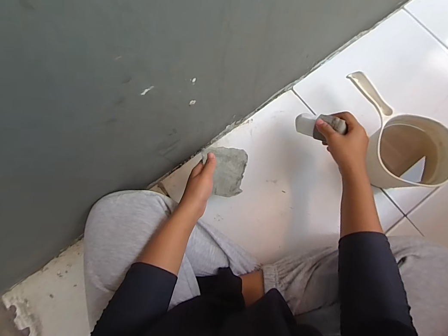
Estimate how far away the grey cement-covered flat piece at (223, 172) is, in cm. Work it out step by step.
Endpoints: (224, 146), (224, 196)
Real span: about 9.6 cm
Span in the image = 196 - 146 = 50 px
Focal length: about 260 px
Depth = focal length * real span / span in the image = 260 * 9.6 / 50 = 49.9 cm
